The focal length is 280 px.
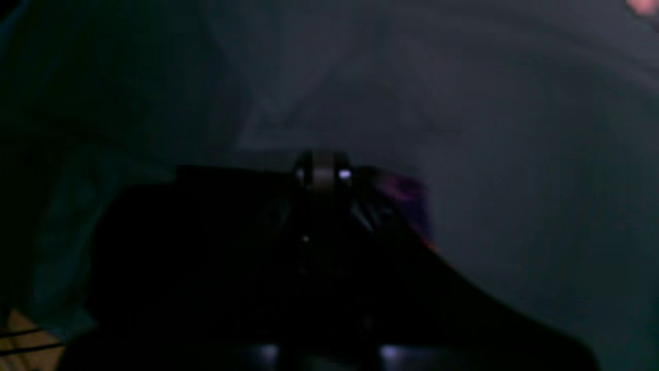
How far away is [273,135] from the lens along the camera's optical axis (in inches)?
10.04

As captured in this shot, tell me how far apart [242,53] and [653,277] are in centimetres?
40.0

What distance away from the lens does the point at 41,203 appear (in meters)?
0.249

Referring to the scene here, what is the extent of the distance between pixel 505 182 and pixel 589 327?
0.122 metres

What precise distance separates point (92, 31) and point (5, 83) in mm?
100

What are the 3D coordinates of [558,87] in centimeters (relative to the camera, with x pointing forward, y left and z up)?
(25.5, -20.9, 9.0)

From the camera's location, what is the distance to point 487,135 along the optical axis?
247 millimetres

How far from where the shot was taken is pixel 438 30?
0.273m

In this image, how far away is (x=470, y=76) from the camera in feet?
0.854

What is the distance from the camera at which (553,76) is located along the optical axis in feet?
0.847

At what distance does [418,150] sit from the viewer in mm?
245

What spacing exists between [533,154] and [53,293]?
0.422 metres

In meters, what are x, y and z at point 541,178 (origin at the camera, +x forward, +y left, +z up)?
(0.237, -0.179, 0.006)

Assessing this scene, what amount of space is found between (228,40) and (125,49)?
0.106 m

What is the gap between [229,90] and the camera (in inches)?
10.55

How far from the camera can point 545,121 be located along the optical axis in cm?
24.8

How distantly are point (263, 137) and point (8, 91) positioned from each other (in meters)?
0.268

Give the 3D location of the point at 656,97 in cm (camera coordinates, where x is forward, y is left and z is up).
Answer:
(25.0, -29.6, 8.1)
